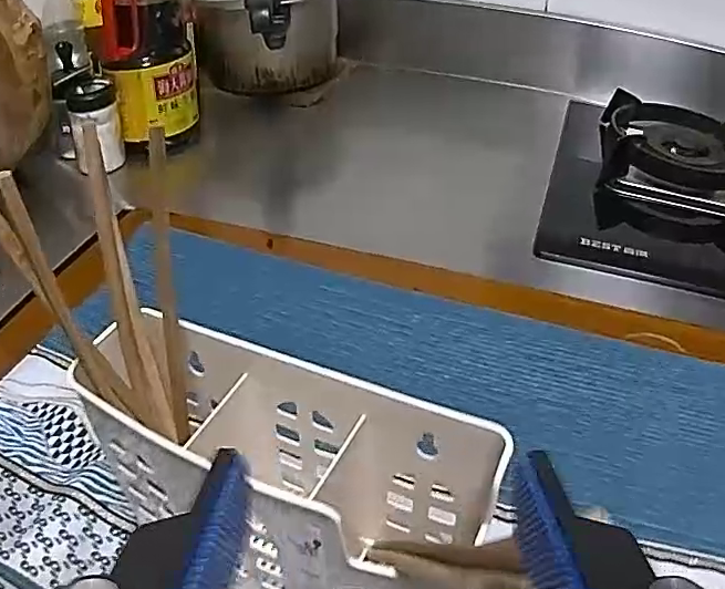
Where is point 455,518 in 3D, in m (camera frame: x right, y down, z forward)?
(0.044, 0.106, 0.308)

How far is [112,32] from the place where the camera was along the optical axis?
0.736 m

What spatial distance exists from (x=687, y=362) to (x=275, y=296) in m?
0.325

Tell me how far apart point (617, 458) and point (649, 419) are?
4.1 centimetres

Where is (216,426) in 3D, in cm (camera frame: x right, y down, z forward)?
(-6.9, 6.2, 31.2)

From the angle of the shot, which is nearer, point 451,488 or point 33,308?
point 451,488

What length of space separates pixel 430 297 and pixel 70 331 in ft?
1.046

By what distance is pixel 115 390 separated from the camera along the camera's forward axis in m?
0.296

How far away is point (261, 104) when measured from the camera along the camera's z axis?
938 mm

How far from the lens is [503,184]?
30.04 inches

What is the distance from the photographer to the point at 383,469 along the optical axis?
310mm

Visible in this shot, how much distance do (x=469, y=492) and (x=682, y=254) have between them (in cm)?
48.2

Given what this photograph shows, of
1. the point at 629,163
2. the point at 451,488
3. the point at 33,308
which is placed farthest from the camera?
the point at 629,163

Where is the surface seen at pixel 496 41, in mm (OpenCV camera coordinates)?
(203, -386, 979)

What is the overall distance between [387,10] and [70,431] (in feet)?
2.702

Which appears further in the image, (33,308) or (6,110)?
(6,110)

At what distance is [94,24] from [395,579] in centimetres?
83.7

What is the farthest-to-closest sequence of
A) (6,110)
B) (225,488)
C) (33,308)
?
(6,110) → (33,308) → (225,488)

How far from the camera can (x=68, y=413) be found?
17.96 inches

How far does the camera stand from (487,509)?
0.862 feet

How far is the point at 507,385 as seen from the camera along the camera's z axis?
1.543 feet

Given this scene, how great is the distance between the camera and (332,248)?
64.0 cm

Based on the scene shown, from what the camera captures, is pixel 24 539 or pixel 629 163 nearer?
pixel 24 539
